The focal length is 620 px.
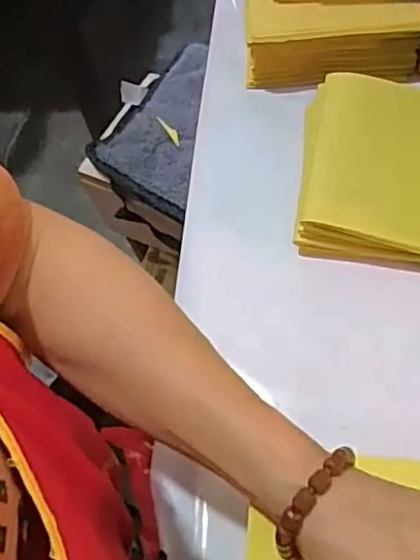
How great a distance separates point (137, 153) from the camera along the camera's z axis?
0.822 metres

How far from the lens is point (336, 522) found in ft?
0.845

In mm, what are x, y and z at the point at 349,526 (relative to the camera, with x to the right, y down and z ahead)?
(56, 95, 254)

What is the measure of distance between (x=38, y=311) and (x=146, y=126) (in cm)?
55.9

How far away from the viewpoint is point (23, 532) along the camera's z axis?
0.707ft

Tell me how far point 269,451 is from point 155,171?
58.0 centimetres

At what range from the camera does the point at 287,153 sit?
655mm

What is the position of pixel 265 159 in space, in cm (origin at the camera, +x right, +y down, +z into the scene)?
(6.3, -13.6, 67.3)

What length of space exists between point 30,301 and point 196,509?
7.56 inches

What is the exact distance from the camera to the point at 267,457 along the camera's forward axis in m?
0.277

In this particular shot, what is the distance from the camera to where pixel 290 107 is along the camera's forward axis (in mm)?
610

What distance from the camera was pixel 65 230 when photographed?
33.4 centimetres

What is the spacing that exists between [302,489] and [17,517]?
112mm

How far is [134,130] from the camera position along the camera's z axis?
33.12 inches

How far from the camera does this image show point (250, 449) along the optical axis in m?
0.281

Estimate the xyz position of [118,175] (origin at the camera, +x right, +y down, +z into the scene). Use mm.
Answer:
(-121, -142, 824)

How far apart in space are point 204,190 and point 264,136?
0.114 meters
